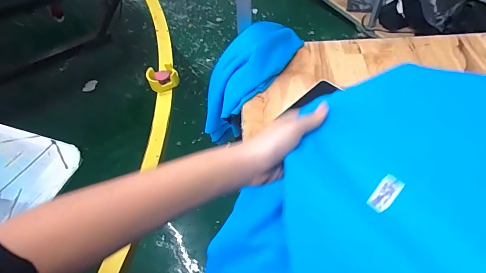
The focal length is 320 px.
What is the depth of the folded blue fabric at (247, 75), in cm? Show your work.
Opposite edges: (280, 24), (204, 132)
Real size: about 27.9 cm
Size in pixels = sqrt((280 - 204)^2 + (132 - 24)^2) = 132 px
Distance = focal length * real size / size in pixels = 320 * 27.9 / 132 = 67.6 cm
